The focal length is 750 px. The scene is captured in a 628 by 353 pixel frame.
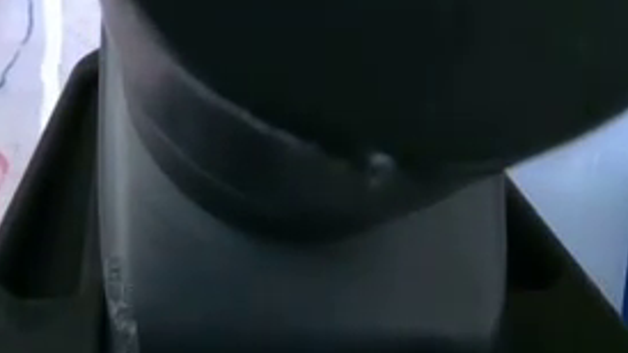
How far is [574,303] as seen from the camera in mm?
93

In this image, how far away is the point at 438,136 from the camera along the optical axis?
0.045m

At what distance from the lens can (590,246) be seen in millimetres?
145

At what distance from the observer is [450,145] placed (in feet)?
0.148

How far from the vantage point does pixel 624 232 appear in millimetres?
143

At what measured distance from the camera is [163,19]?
1.67 inches
